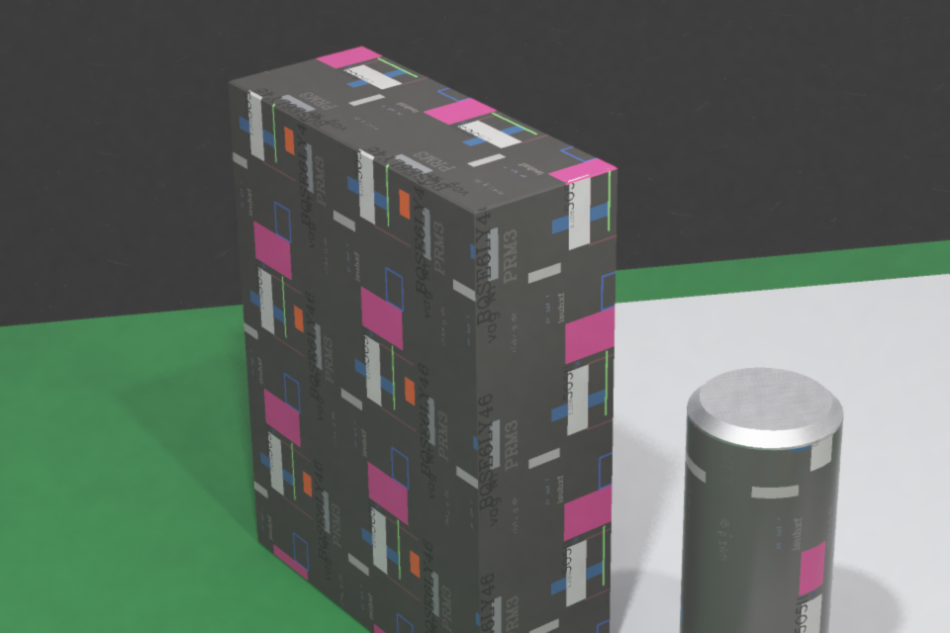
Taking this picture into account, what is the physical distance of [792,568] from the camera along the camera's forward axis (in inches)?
30.66

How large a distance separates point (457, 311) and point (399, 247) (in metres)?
0.036

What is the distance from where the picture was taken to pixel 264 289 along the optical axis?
0.882 m

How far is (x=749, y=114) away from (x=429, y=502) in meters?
2.563

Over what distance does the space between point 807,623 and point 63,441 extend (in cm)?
38.5

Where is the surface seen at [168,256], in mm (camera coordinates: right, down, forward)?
(-391, -76, 2915)

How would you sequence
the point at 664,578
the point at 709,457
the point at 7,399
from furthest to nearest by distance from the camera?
the point at 7,399 → the point at 664,578 → the point at 709,457

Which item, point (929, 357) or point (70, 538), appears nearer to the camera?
point (70, 538)

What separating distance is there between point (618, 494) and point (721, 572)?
199 mm

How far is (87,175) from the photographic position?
10.350ft

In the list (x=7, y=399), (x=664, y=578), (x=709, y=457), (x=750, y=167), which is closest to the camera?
(x=709, y=457)

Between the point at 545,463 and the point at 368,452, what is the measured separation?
76 millimetres

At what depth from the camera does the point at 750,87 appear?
11.234 feet

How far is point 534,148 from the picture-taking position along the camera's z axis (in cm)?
79.5

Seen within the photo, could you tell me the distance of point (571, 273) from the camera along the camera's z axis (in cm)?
78.5

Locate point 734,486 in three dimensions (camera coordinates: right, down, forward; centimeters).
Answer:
(8.7, 5.7, 76.6)

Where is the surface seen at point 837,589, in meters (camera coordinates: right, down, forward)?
(0.145, 0.109, 0.913)

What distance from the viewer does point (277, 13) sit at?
3752 mm

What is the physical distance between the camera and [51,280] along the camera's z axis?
2.857 m

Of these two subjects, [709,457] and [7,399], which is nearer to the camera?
[709,457]

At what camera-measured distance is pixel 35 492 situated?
99.0 centimetres

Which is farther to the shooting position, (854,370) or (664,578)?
(854,370)
